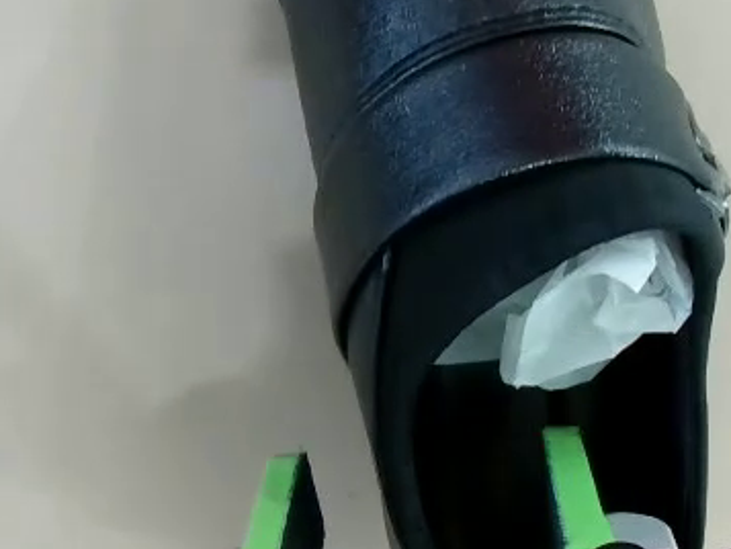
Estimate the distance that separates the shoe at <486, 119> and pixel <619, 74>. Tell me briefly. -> About 2.3 centimetres.
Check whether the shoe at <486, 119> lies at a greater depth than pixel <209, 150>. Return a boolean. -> False
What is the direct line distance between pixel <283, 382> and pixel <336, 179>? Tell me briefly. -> Roughly 10.0 centimetres.
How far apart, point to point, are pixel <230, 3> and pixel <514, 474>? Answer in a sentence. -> The distance is about 13.4 centimetres.
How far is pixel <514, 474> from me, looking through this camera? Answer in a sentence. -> That's 14.3 centimetres.
